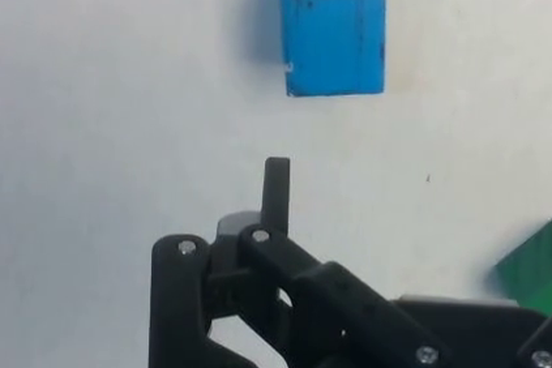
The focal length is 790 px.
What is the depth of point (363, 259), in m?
0.508
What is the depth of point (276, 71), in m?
0.435
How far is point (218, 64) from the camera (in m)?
0.431
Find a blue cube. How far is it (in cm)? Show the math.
Pixel: (329, 31)
Edge pixels: (281, 34), (385, 34)
Apparent size = 385 − 281 = 104 px
Real size ≈ 4.9 cm
Distance = focal length × real size ÷ apparent size = 790 × 4.9 ÷ 104 = 37.2 cm
